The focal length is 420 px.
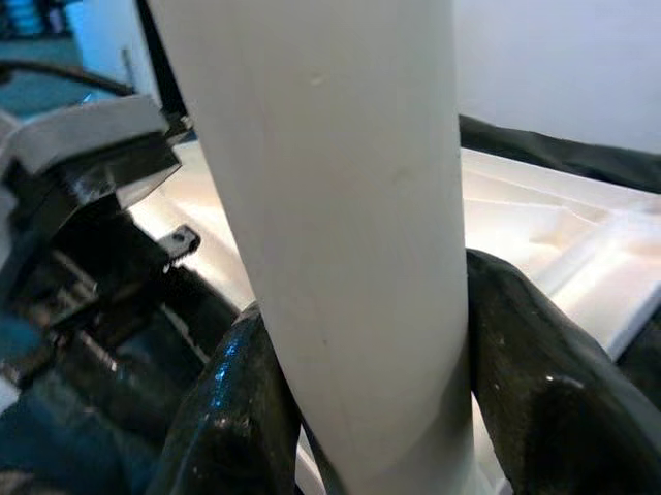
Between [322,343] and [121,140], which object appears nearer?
[322,343]

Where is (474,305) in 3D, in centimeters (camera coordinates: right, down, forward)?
(2.3, 1.0, 6.8)

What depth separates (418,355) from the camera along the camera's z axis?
0.205ft

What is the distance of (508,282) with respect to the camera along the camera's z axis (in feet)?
0.23

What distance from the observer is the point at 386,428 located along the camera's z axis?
67mm

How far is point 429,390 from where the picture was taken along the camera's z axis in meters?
0.07

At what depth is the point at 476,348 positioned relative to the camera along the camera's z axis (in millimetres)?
68

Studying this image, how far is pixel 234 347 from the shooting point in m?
0.07

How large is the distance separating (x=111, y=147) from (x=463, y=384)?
0.11 metres

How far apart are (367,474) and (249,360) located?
0.03m

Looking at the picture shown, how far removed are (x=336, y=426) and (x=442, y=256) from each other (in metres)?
0.03

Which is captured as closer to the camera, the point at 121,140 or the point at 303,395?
the point at 303,395

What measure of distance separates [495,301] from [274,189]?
3.9cm

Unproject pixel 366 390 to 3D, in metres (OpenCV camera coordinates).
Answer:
(0.005, 0.022, 0.063)

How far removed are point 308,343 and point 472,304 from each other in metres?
0.03

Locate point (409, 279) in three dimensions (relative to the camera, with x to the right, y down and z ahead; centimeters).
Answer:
(1.1, 0.5, 5.9)

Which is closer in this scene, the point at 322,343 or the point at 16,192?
the point at 322,343

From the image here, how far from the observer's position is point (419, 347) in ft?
0.20

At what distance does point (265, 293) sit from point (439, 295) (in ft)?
0.08

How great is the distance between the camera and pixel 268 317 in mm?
64

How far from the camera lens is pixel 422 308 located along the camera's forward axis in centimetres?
6.1
